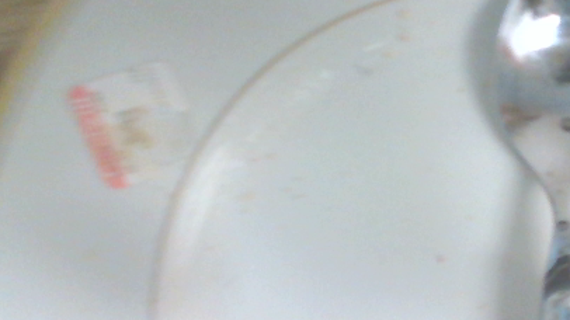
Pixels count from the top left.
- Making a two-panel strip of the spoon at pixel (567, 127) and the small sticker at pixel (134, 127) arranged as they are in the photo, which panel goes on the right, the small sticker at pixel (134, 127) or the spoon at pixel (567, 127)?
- The spoon.
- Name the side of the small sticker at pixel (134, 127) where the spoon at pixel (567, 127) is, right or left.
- Right.
